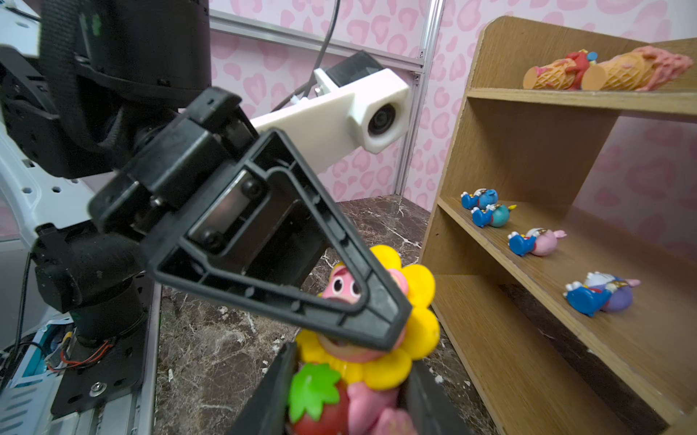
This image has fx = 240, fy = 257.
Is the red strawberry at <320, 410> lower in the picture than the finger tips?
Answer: yes
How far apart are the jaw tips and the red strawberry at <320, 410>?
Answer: 3.2 cm
